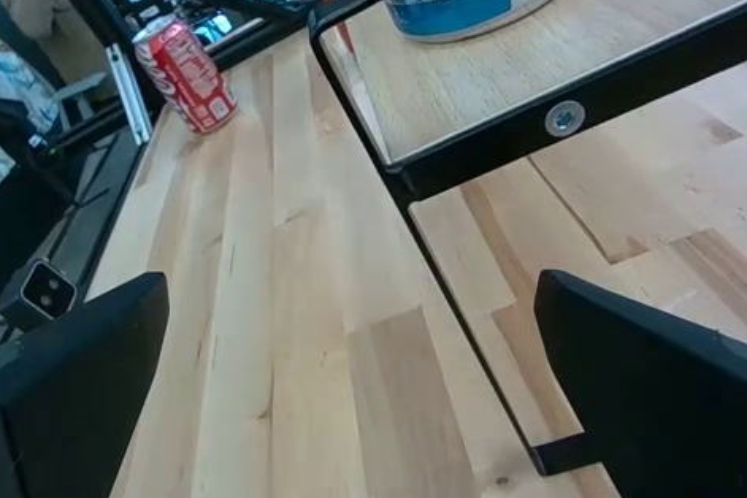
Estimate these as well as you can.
Prompt: Ignore everything else; how wide is the red Coca-Cola can at pixel x=176, y=62?
(a) 6.6 centimetres
(b) 3.2 centimetres
Response: a

Prompt: depth of the red Coca-Cola can at pixel x=176, y=62
(a) 27.3 centimetres
(b) 13.4 centimetres
(c) 55.9 centimetres
Response: c

Prompt: What's the end-to-end length of the red Coca-Cola can at pixel x=176, y=62?
(a) 6.1 centimetres
(b) 9.0 centimetres
(c) 13.3 centimetres
Response: c

